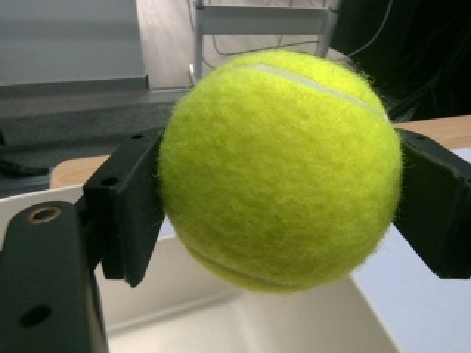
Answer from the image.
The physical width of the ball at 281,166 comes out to 6.8 cm.
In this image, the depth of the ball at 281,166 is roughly 7.6 cm.
